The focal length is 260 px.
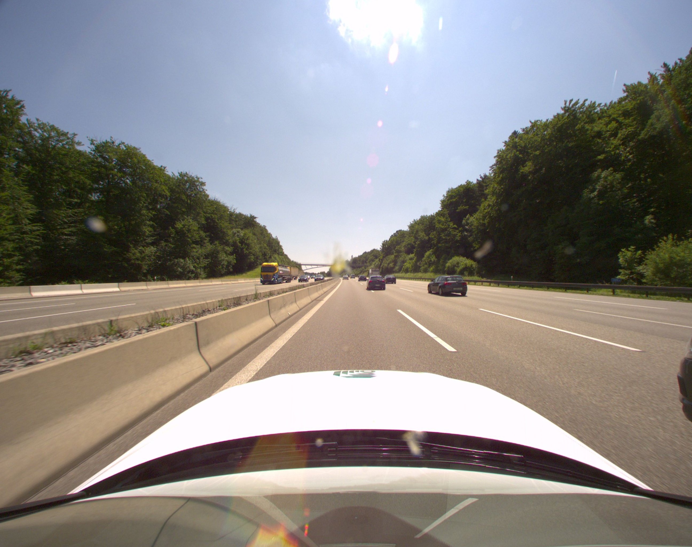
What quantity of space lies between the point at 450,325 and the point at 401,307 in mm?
4261

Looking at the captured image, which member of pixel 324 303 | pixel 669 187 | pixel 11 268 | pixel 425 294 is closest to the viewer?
pixel 11 268

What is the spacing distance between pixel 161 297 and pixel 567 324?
23228mm

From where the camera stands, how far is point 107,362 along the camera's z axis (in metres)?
2.61

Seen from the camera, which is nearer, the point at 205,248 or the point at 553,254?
the point at 553,254

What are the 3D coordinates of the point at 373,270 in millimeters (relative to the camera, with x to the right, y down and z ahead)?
(6444, -505, 74051)

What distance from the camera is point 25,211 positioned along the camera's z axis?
40240 millimetres

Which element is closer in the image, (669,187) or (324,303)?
(324,303)

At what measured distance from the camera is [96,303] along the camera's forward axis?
6.70 metres

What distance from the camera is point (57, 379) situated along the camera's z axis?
2.17 meters

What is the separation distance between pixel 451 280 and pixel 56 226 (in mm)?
75039

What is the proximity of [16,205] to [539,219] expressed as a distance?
80.9m

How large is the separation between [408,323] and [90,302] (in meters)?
8.51

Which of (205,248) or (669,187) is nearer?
(669,187)

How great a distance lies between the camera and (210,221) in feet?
239

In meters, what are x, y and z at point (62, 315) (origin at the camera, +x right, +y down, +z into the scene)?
(-6.73, 1.00, 6.05)

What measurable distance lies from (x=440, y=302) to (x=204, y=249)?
2750 inches

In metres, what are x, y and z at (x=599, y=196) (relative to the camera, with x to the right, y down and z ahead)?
(29.50, -8.88, 30.72)

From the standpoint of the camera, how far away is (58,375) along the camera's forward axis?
7.18ft

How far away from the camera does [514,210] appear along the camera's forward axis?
43690 mm

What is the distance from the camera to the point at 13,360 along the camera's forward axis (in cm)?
285

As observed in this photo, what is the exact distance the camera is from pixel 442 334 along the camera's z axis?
21.7ft

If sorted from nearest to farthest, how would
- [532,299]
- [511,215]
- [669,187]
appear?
[532,299]
[669,187]
[511,215]
